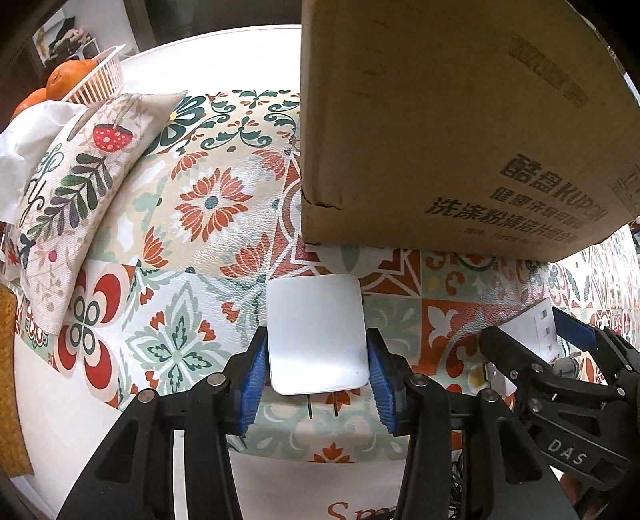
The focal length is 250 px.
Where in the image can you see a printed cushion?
(67, 200)

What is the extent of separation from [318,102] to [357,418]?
0.455 feet

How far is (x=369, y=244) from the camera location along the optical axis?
0.133 m

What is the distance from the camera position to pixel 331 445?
109 mm

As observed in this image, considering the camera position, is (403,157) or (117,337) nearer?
(403,157)

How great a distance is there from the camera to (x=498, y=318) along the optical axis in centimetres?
13.6

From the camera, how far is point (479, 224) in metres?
0.100

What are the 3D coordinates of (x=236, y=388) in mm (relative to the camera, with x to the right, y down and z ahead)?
(-26, 38, 70)

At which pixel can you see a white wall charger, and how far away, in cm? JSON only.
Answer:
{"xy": [315, 340], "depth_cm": 10.3}

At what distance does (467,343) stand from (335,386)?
0.305ft

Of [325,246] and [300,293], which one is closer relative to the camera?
[300,293]

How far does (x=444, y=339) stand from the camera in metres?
0.130

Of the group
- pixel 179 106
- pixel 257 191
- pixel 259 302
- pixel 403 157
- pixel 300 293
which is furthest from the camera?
pixel 179 106

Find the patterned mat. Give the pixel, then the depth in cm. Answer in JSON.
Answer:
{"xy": [180, 247], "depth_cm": 13.8}

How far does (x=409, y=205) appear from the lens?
9.1 centimetres

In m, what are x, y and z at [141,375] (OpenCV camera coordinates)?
(-0.108, 0.063, 0.112)

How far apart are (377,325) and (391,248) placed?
4.7 cm

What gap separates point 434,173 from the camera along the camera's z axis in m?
0.071

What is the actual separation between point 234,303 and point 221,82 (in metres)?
0.245

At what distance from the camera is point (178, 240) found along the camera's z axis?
0.139m
